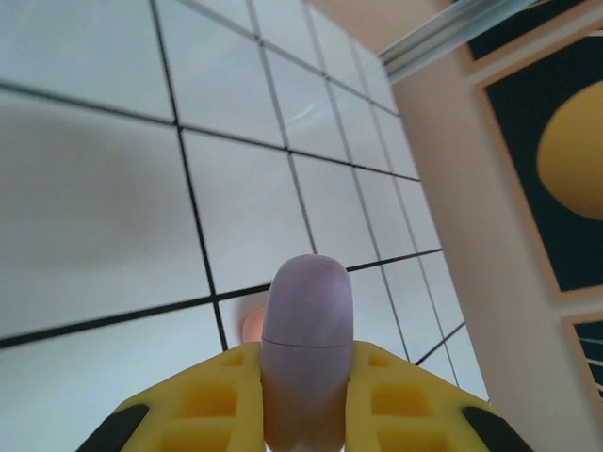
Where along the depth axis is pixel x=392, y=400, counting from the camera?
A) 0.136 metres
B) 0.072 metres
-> B
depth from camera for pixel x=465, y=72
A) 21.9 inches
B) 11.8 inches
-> A
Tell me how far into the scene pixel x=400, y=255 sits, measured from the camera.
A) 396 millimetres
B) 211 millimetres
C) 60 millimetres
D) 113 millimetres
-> A
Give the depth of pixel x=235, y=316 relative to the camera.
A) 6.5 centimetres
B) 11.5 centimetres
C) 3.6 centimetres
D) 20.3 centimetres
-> D
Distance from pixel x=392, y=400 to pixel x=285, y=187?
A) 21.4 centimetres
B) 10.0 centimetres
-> A
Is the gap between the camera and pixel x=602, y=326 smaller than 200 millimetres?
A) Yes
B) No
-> B
